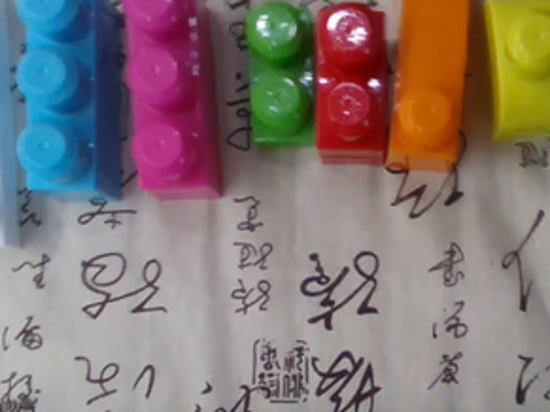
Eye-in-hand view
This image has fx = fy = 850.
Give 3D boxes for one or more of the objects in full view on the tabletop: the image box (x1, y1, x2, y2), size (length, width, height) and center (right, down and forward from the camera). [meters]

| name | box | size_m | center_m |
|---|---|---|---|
| red toy brick | [316, 4, 387, 166] | [0.062, 0.030, 0.056] | [0.037, -0.050, 0.403] |
| lime green toy brick | [246, 2, 316, 147] | [0.058, 0.030, 0.038] | [0.006, -0.057, 0.417] |

